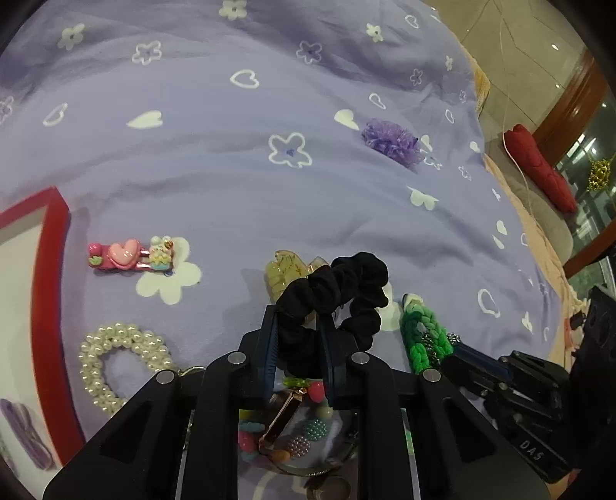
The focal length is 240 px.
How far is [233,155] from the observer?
6.95 inches

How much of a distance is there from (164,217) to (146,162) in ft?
0.181

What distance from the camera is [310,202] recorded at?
0.179m

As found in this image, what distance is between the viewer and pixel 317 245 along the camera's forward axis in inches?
6.44

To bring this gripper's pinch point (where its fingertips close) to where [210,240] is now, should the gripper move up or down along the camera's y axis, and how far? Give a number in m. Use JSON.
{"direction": "up", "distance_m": 0.043}

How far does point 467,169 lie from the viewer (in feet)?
1.482

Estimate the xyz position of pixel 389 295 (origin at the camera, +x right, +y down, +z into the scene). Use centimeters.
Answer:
(6.8, 3.2, 16.4)

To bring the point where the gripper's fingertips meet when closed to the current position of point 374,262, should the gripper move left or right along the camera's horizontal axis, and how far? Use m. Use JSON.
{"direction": "right", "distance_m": 0.045}

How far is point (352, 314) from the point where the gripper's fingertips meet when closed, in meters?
0.034

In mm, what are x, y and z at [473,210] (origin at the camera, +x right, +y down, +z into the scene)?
(245, -59, 259)

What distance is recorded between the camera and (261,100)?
228 millimetres

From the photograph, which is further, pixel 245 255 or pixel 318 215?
pixel 318 215

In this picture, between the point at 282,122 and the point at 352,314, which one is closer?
the point at 352,314

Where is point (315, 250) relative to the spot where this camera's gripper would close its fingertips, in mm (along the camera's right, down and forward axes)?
(13, -37, 31)

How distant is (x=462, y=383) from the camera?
109 millimetres

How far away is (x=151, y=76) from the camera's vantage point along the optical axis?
7.12 inches

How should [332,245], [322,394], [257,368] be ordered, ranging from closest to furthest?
[257,368], [322,394], [332,245]

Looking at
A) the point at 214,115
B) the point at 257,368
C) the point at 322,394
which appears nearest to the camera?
the point at 257,368

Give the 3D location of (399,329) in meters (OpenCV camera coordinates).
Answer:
(0.074, 0.055, 0.154)

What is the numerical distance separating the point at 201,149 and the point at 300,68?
237mm

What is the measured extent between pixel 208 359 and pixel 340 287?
3.12 inches

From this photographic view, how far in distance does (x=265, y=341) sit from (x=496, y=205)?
2.074 ft

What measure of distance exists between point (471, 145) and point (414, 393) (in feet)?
2.255

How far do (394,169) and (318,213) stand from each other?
0.408 ft

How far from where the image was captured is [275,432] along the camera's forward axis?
0.286ft

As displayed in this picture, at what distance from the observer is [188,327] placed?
0.382 feet
